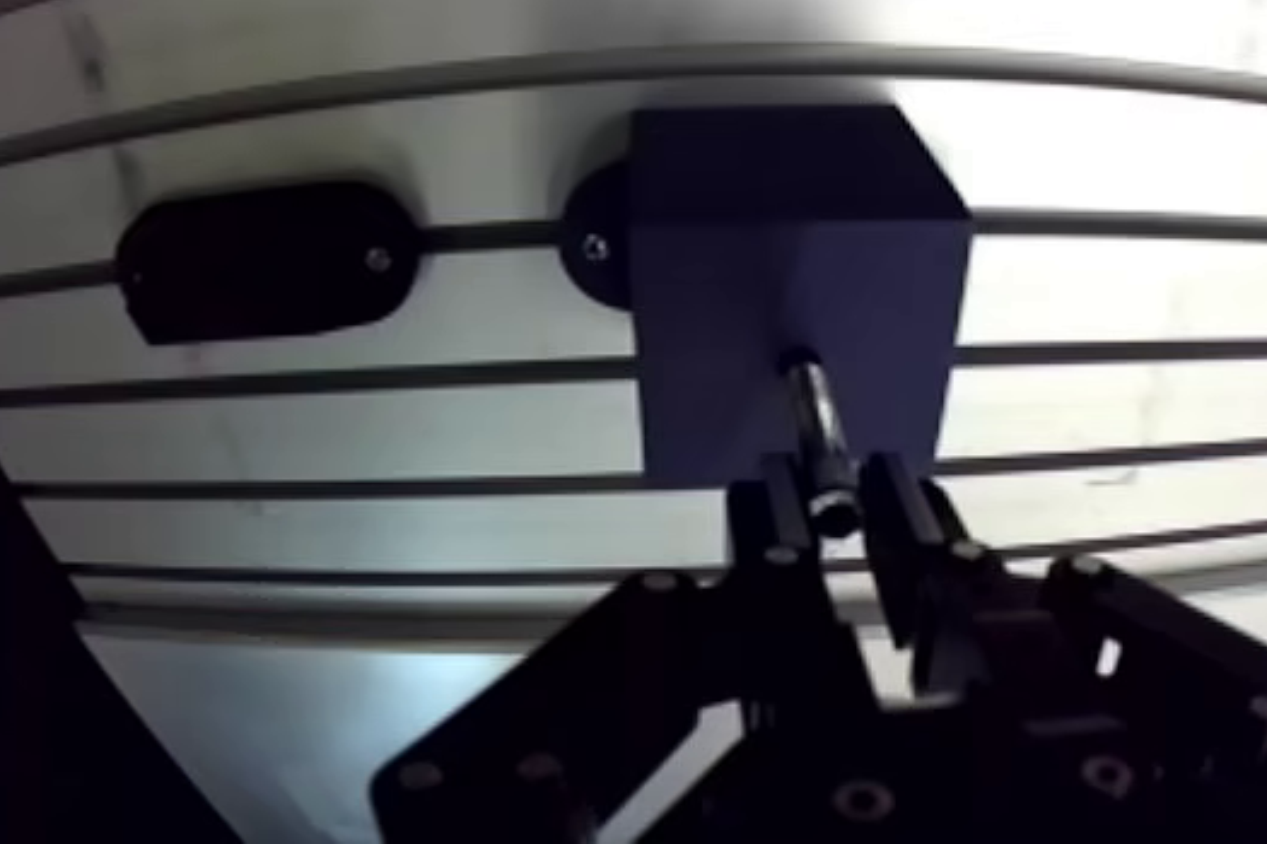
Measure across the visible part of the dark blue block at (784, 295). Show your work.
Real span: about 7.5 cm
Endpoints: (628, 298), (963, 292)
Apparent span = sqrt((963 - 628)^2 + (298 - 292)^2) = 335 px
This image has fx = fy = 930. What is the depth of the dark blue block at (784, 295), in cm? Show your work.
Distance = focal length * real span / apparent span = 930 * 7.5 / 335 = 20.8 cm
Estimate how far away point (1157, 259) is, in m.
0.27
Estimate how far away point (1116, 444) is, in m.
0.32
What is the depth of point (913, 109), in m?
0.24
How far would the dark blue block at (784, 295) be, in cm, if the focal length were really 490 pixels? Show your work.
Distance = focal length * real span / apparent span = 490 * 7.5 / 335 = 11.0 cm
